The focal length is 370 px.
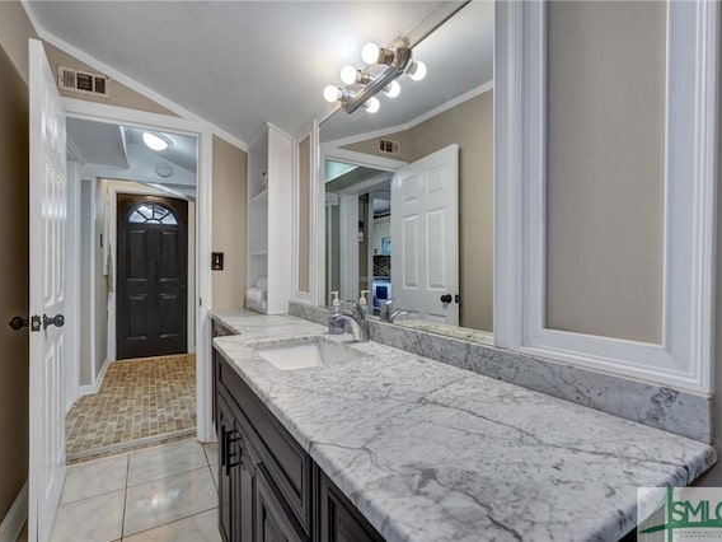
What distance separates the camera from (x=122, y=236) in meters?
4.46

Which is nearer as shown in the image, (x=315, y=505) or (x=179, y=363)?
(x=315, y=505)

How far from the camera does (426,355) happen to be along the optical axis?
3.96ft

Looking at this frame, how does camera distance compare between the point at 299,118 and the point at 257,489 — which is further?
the point at 299,118

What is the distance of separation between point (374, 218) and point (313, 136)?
831 millimetres

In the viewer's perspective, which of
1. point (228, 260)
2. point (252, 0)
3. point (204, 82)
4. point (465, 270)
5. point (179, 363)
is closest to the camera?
point (465, 270)

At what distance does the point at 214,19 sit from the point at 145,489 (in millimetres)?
2321

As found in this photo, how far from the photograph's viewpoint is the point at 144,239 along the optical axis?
15.1 feet

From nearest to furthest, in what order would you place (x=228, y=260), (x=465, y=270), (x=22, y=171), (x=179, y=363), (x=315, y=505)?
(x=315, y=505)
(x=465, y=270)
(x=22, y=171)
(x=228, y=260)
(x=179, y=363)

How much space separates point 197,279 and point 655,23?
2578mm

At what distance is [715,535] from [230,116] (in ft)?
8.92

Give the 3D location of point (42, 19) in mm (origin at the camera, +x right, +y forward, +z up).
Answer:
(-1637, 1896, 1291)

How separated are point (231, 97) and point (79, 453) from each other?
92.7 inches

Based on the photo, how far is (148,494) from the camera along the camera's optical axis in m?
1.88

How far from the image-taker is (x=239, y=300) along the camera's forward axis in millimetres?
2762

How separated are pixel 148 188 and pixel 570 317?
4.90 m

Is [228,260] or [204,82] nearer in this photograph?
[204,82]

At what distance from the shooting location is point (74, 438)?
2455mm

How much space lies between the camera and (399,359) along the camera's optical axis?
1.20 meters

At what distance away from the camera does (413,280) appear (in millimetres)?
1411

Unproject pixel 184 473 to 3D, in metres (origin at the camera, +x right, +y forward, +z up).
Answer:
(-0.99, 2.08, -1.14)

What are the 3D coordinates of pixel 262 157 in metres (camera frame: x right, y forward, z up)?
(-0.69, 2.59, 0.80)

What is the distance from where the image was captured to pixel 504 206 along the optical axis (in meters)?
0.95
